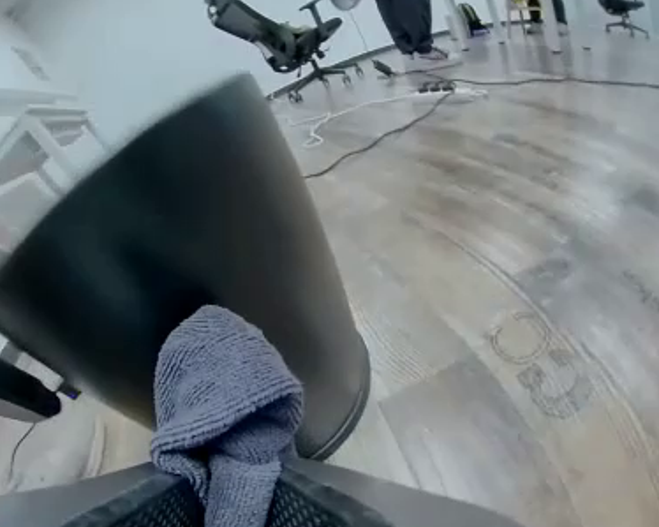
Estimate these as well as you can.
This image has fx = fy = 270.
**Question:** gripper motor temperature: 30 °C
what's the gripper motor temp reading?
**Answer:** The gripper motor is at 30 °C.

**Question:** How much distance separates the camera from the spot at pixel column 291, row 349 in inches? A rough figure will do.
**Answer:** 5 inches.

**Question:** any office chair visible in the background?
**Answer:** Yes, there's an office chair in the background.

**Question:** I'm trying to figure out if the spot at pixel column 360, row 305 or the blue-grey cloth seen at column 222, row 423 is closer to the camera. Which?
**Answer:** The blue-grey cloth seen at column 222, row 423.

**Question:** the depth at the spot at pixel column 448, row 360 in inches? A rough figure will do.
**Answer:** 10 inches.

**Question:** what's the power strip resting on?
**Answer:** The power strip is resting on the wood-look floor.

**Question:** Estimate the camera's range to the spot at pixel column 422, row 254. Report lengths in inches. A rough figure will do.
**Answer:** 14 inches.

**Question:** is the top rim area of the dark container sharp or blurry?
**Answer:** It's blurry, looks like motion blur.

